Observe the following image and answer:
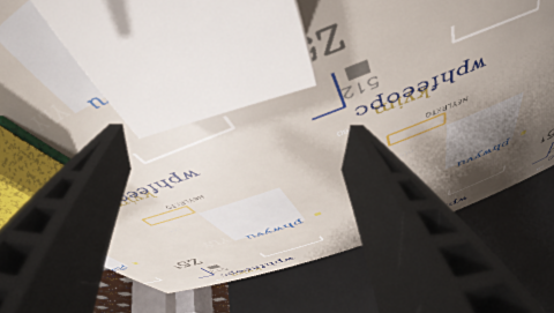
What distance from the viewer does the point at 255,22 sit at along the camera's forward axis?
0.353ft

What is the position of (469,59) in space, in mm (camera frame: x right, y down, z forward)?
(104, -49, 172)

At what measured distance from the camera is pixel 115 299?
2.442 metres

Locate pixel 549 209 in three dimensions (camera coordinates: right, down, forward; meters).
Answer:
(0.418, 0.089, 0.444)

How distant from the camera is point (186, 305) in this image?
1.252 m

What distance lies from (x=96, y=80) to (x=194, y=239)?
198 mm

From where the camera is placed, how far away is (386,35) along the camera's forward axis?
0.152 meters

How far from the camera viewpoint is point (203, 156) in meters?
0.201

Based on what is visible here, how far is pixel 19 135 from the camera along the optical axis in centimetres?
15.6

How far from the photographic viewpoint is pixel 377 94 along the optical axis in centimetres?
18.2

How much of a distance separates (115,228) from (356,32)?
22.1 centimetres

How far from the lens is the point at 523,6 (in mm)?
146

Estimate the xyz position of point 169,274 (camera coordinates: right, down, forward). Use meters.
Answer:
(-0.109, 0.123, 0.349)

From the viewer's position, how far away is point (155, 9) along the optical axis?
97 mm
